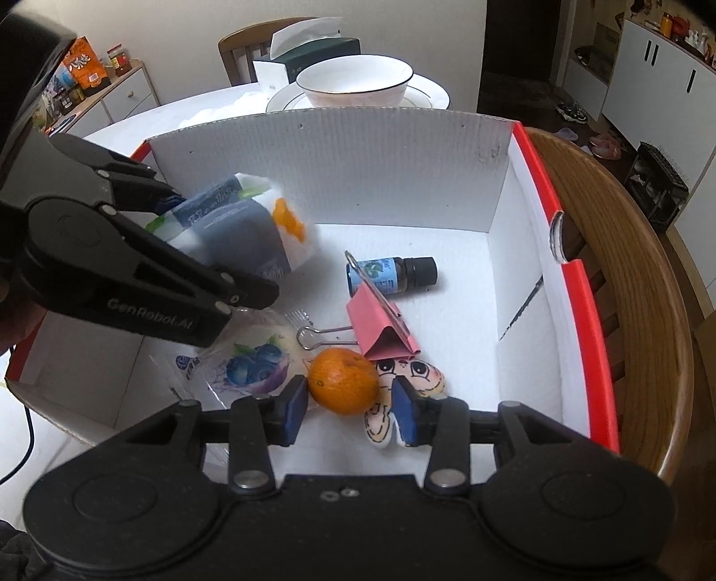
Operator: Horizontal direction for moving the white cardboard box located at x=458, y=188 to the orange located at x=344, y=384? (left/right)
Robot: left
Operator: Looking at the picture, is the orange located at x=344, y=384 down or up from the white cardboard box located at x=458, y=188? Just say which.
Robot: down
Operator: Is the orange located at x=344, y=384 small enough across to fit between gripper fingers set to 20 mm?
Robot: no
